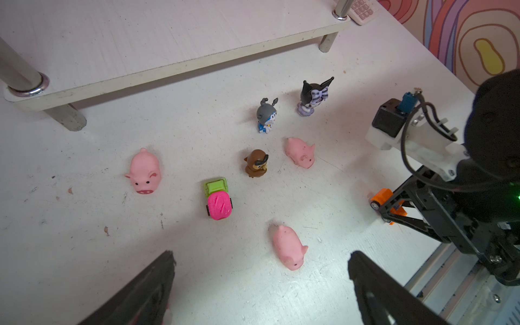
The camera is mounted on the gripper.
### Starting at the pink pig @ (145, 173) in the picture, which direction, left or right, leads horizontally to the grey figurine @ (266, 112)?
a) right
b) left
a

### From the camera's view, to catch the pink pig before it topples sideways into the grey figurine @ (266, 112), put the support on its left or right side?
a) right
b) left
a

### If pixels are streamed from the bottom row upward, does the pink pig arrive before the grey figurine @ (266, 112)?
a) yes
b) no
a

